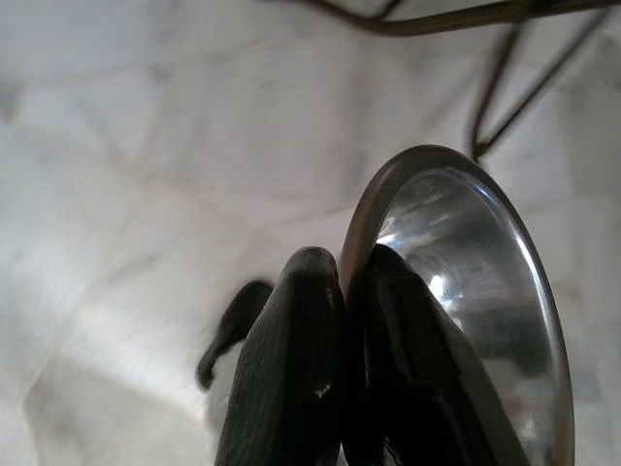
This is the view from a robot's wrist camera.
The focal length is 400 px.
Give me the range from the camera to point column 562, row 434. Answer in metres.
0.154
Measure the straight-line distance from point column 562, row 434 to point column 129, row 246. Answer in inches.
23.9
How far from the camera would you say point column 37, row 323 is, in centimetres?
59.0
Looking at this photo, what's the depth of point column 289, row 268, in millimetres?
83
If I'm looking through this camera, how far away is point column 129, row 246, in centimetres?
61.8
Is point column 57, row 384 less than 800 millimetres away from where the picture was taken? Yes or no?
yes
